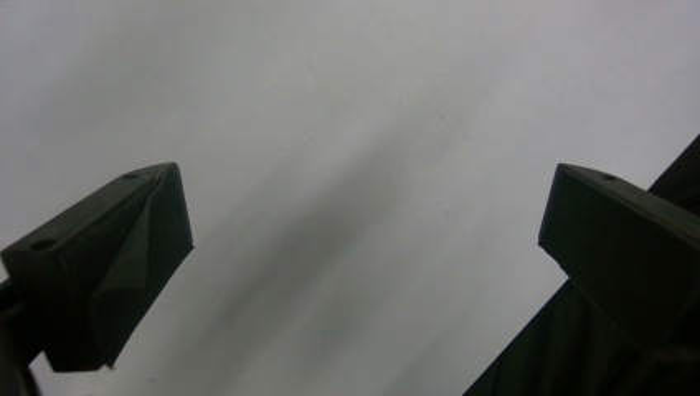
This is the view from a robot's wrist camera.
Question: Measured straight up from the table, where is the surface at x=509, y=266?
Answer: 0.0 cm.

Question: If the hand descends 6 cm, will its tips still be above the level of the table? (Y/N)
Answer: N.

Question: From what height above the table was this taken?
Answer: 13.5 cm.

